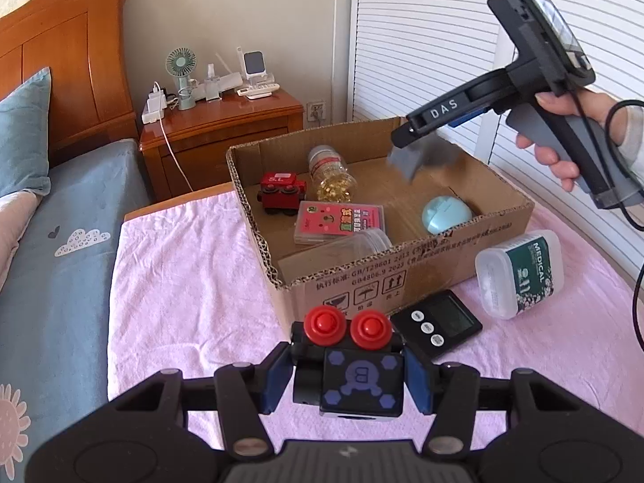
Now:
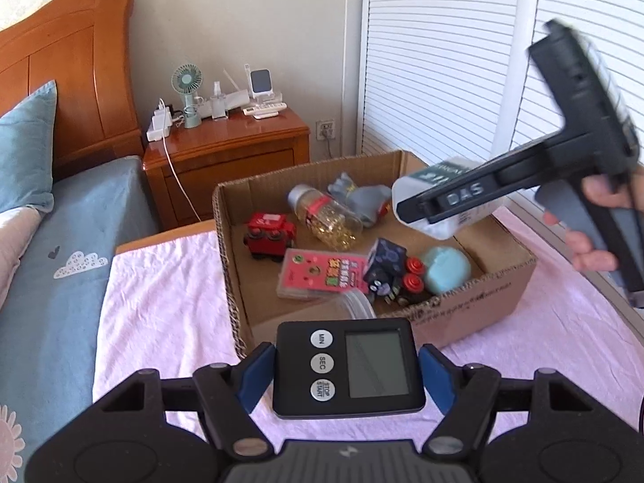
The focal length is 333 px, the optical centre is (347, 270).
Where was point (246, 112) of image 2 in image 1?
[240, 93]
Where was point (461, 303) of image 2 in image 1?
[469, 237]
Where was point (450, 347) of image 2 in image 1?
[459, 287]
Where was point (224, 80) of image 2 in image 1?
[217, 63]
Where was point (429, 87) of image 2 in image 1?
[419, 66]
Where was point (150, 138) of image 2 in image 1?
[145, 120]
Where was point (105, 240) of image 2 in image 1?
[106, 216]
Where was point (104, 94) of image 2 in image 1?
[99, 79]
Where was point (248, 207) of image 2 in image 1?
[258, 169]
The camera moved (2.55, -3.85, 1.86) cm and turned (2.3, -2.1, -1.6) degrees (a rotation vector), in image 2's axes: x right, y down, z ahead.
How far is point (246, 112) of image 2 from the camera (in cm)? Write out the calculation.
Match in image 1: (240, 93)
Lens distortion: too large to triangulate
Depth by eye ≈ 90.7 cm
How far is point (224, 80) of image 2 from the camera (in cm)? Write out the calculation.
Match in image 1: (217, 63)
Lens distortion: too large to triangulate
Depth by eye ≈ 99.8 cm
